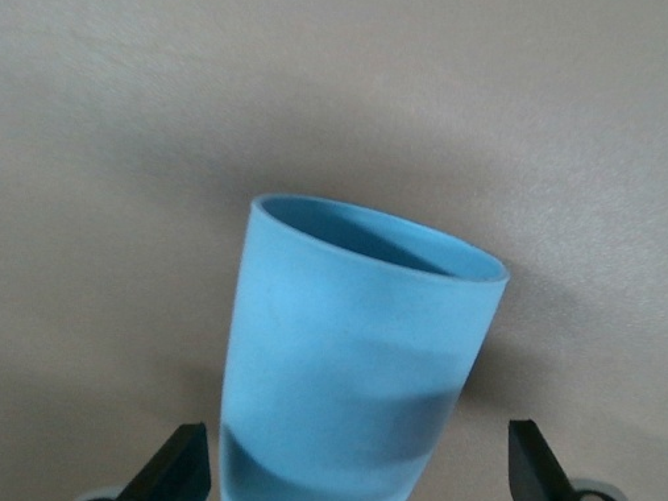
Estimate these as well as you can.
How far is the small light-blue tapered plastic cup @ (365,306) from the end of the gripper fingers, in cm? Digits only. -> 6.1
